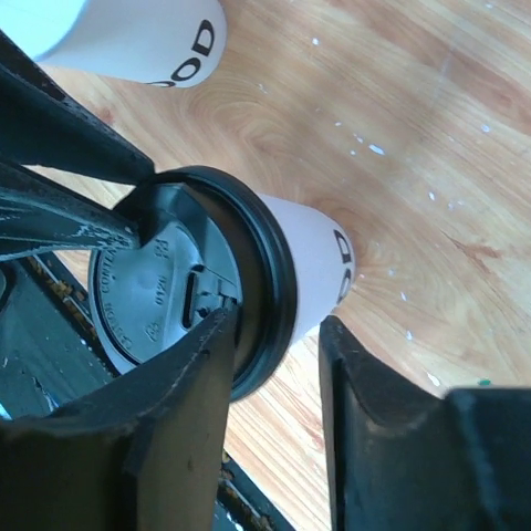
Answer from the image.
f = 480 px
the cup at [147, 41] lateral side vs the fingertips = left
forward distance from the jaw tips along the gripper's axis to the cup at [147, 41] (metres) = 0.15
